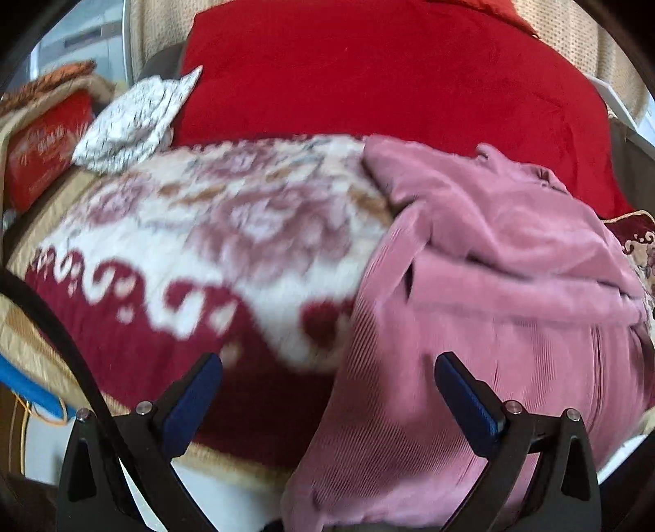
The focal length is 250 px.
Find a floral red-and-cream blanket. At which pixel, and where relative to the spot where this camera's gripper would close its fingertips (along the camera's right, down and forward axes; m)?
(197,246), offset (-0.103, -0.063, 0.049)

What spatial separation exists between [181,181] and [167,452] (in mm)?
329

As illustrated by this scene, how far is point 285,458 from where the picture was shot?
95 mm

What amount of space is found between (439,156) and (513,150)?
366mm

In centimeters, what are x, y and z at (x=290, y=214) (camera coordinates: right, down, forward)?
(-2.8, -5.4, 19.3)

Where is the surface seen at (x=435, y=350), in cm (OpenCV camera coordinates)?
(5.8, 3.6, 12.1)

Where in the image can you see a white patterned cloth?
[135, 119]

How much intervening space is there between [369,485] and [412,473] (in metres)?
0.02

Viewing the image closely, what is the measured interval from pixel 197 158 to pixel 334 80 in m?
0.32

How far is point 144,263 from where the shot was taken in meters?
0.17

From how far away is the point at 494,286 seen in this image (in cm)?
13.5

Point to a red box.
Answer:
(45,160)

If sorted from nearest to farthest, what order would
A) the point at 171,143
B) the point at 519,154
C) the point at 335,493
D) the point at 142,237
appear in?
the point at 335,493 → the point at 142,237 → the point at 519,154 → the point at 171,143

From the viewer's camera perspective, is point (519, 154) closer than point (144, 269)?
No

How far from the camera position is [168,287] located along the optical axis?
15.6cm

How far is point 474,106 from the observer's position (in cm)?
36.8

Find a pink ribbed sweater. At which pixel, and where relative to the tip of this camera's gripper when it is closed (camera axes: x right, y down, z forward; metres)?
[491,287], offset (0.105, -0.031, 0.004)

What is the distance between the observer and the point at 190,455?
0.09 metres

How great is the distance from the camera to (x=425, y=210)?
155 mm

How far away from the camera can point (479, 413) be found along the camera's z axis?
6.2 cm

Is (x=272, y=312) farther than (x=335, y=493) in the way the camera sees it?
Yes
